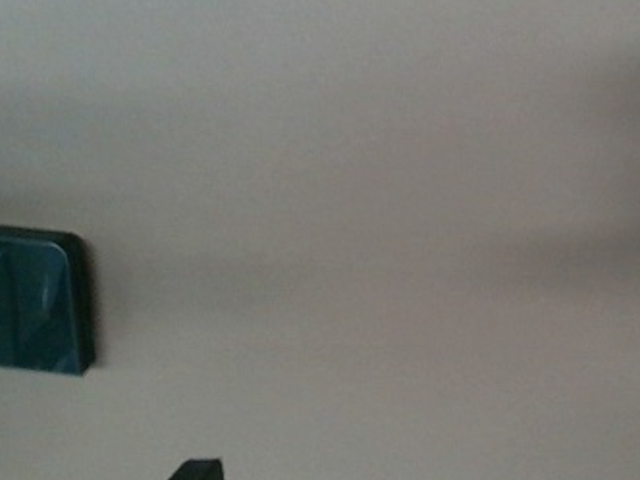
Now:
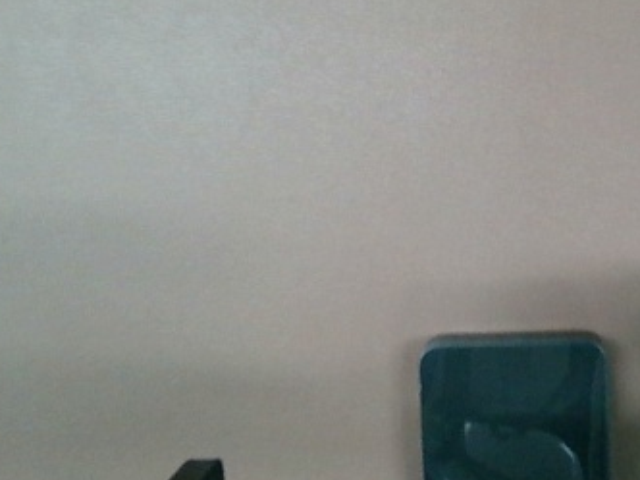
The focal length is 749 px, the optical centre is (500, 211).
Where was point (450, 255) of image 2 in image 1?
[577, 4]
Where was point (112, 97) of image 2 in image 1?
out of view
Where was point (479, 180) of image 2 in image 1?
out of view
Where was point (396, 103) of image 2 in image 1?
out of view
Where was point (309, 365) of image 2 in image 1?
[473, 108]
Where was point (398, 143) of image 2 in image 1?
out of view
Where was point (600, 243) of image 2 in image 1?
out of view
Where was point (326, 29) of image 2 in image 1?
out of view
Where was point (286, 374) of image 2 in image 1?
[456, 118]
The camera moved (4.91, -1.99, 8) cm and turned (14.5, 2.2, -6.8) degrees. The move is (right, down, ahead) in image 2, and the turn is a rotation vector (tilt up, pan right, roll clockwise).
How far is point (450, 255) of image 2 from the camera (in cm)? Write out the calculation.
Match in image 1: (577, 4)
Lens distortion: small
Without the rotation = (577, 4) rotated by (-14.5, -2.2, 6.8) degrees = (558, 207)
Shift in x = 558 − 450 = 108 px
Pixels from centre = 558 − 500 = 58 px
Depth = (focal length × move right − pixels from centre × move ahead) ÷ shift = (749 × 4.91 − 58 × 8) ÷ 108 = (3677.59 − 464) ÷ 108 = 3213.59 ÷ 108 = 29.8 cm
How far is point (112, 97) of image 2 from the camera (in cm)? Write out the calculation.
Match in image 1: out of view, so can't triangulate
Estimated depth ≈ 29.5 cm
